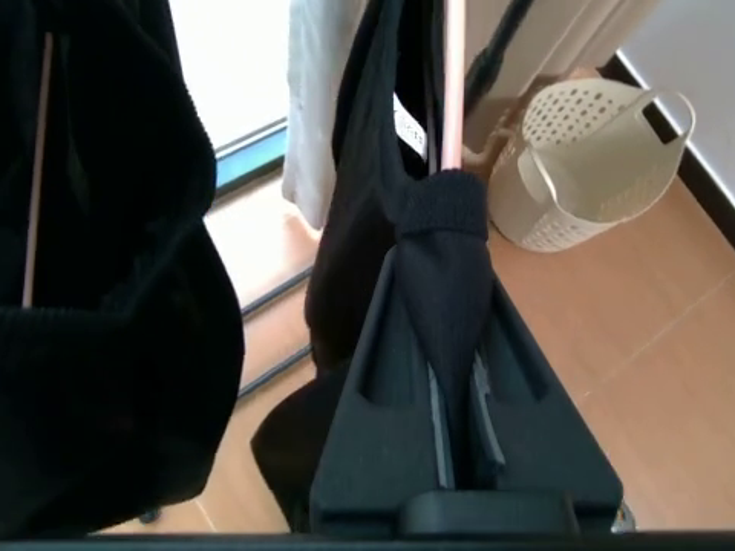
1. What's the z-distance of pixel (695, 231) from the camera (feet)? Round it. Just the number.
5
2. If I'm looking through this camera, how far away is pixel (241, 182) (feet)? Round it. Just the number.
5
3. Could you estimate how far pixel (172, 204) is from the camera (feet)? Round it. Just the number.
1
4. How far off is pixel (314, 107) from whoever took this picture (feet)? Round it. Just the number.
3
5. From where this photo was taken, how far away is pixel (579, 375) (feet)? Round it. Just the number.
4
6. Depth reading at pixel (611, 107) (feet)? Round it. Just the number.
4
